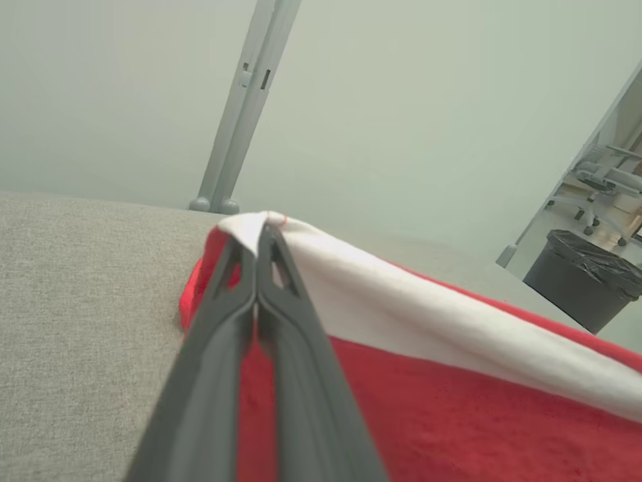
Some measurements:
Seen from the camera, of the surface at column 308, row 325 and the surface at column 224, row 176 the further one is the surface at column 224, row 176.
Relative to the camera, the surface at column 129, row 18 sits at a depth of 20.2 in.
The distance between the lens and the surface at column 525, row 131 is 42.6 in.
